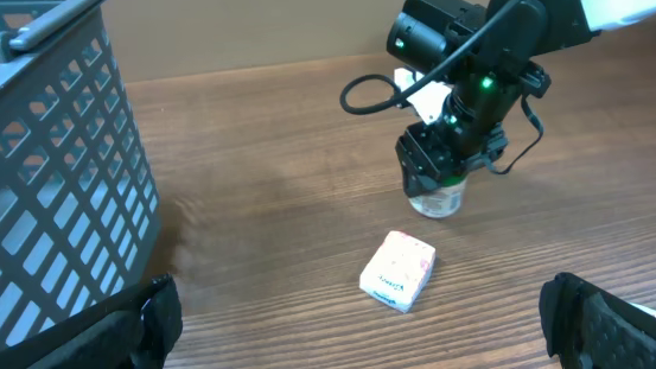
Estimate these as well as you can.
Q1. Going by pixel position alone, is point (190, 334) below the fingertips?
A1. yes

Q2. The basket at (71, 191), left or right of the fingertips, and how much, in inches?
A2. left 8.4

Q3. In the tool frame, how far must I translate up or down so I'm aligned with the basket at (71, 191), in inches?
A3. down 2.8

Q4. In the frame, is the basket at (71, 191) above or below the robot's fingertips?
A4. above

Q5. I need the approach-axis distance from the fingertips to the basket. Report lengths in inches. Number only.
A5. 6.5

